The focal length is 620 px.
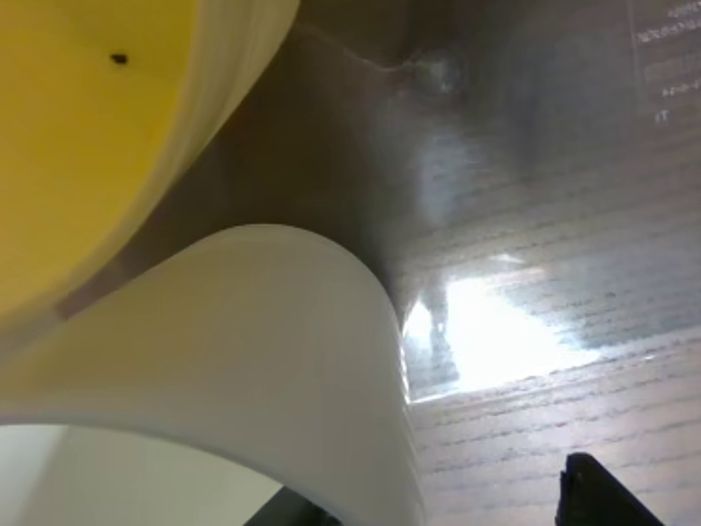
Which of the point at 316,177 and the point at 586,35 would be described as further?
the point at 316,177

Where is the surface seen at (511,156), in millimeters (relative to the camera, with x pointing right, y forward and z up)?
(36, 134, 24)

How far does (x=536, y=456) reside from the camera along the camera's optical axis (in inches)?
6.51

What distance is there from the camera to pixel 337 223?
14.6cm

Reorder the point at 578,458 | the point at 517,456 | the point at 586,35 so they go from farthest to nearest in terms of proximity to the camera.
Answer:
1. the point at 517,456
2. the point at 586,35
3. the point at 578,458

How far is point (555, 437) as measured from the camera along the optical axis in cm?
16.2

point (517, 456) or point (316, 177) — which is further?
point (517, 456)

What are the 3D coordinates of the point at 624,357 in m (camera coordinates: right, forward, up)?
(0.070, 0.150, -0.024)

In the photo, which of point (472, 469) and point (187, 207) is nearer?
point (187, 207)

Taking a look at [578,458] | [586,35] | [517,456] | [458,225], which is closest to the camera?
[578,458]

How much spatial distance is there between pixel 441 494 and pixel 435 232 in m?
0.081

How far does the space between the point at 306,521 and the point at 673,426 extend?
12.2 cm

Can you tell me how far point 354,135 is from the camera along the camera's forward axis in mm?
137

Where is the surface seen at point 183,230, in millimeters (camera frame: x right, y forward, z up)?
(-38, 152, 8)

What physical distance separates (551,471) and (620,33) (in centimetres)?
11.6

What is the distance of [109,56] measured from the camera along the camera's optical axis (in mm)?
133

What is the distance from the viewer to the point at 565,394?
0.156 metres

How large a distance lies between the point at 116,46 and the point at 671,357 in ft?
0.480

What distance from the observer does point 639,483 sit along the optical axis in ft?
0.539

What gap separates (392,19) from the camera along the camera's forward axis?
126mm

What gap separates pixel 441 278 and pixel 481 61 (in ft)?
0.166

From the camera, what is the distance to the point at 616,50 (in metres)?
0.122

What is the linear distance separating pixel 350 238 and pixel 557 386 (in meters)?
0.066
